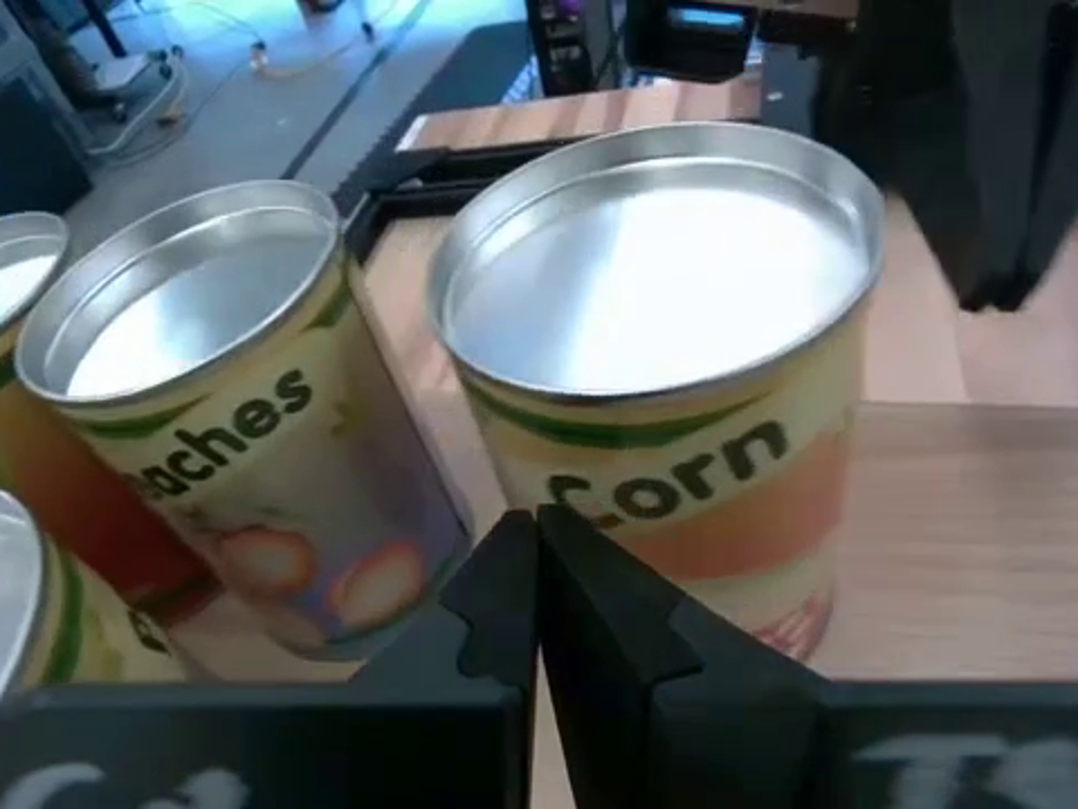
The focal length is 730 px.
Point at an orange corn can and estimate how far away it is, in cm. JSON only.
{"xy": [668, 338], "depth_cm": 10.1}
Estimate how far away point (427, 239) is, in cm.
58.4
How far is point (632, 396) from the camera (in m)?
0.096
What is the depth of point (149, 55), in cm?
359.5
